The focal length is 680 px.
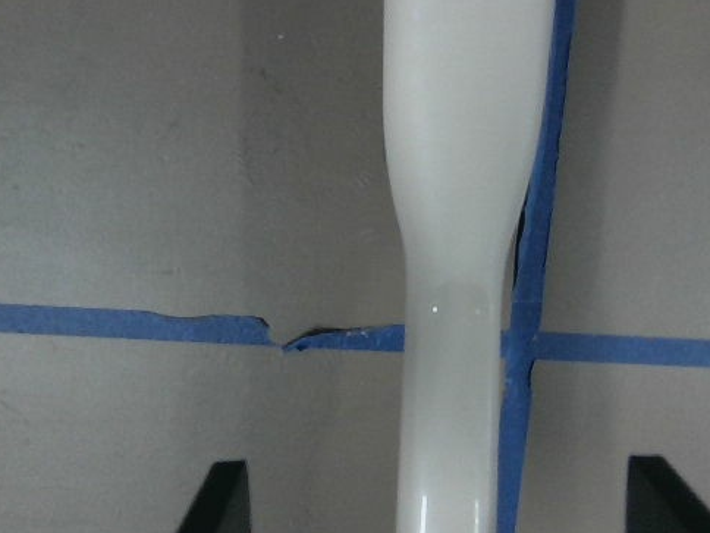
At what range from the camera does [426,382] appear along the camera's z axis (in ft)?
0.538

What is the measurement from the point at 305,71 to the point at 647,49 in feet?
0.337

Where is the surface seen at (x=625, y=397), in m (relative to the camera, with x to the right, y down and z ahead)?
(0.092, 0.044, 0.228)

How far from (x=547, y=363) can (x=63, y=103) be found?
0.174 metres

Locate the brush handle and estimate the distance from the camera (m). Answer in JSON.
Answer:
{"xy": [462, 173], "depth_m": 0.157}

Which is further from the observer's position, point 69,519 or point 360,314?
point 69,519

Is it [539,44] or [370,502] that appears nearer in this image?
[539,44]

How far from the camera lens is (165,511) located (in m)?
0.246

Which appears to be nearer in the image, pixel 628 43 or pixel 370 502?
pixel 628 43

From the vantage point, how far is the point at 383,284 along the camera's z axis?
220mm

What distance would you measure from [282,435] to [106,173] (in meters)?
0.103

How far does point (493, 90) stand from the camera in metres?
0.152

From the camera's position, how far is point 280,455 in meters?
0.238

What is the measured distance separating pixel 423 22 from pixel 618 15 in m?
0.077

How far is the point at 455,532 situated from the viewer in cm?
16.4

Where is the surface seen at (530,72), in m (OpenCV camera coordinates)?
(0.040, -0.044, 0.152)

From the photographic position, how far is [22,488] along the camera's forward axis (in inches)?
9.64

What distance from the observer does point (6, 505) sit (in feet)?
0.811
